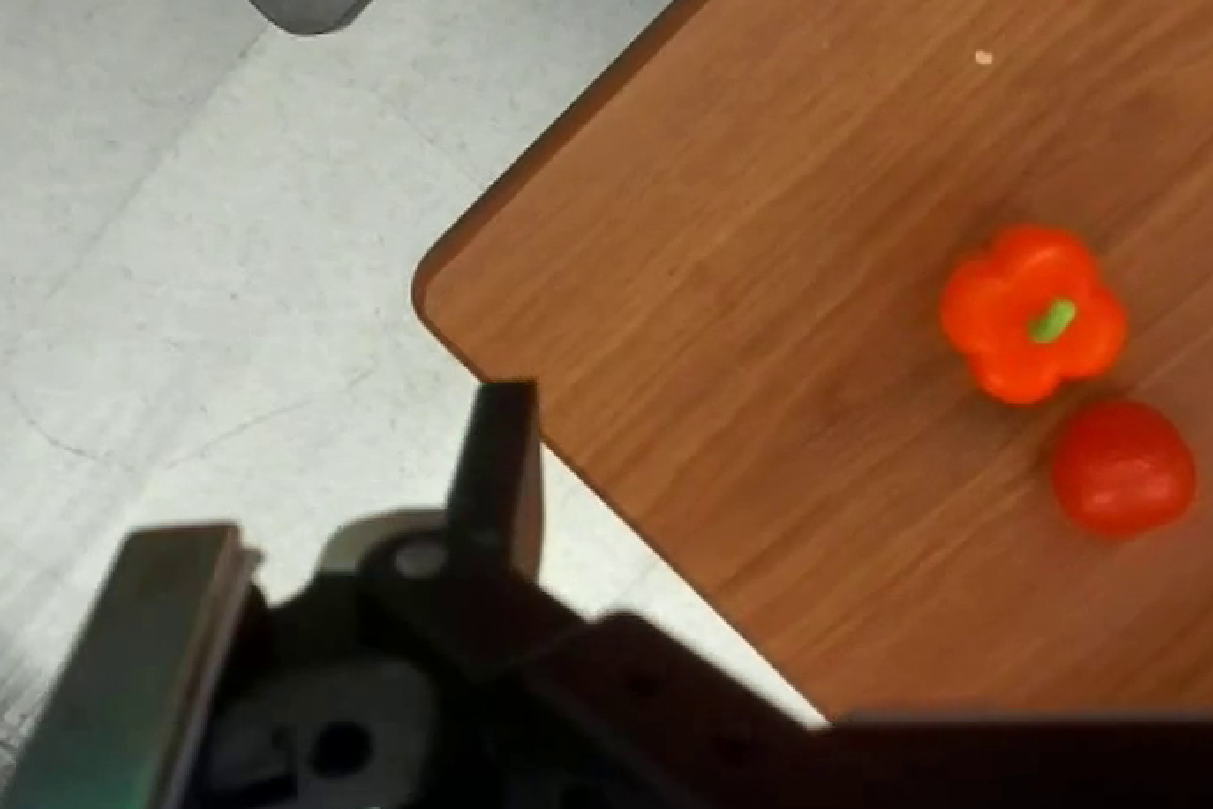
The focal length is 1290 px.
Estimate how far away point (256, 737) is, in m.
0.10
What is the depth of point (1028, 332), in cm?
34.9
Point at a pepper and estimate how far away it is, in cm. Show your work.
Location: (1030, 313)
Opposite edges: (962, 352), (1101, 274)
Span in the image = √((1101 − 962)² + (352 − 274)²) = 159 px
Physical span ≈ 4.3 cm
Depth = focal length × physical span / span in the image = 1290 × 4.3 / 159 = 34.9 cm
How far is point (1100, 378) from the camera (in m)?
0.42
